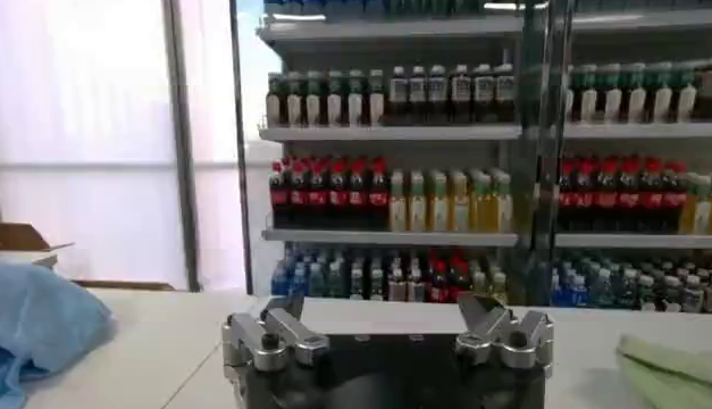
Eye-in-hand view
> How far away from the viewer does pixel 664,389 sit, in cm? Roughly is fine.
37
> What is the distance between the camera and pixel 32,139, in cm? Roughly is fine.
210
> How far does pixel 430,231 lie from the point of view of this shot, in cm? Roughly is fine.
131
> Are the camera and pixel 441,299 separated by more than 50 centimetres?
yes
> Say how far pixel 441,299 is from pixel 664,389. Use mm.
955
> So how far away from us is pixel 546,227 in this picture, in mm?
1140
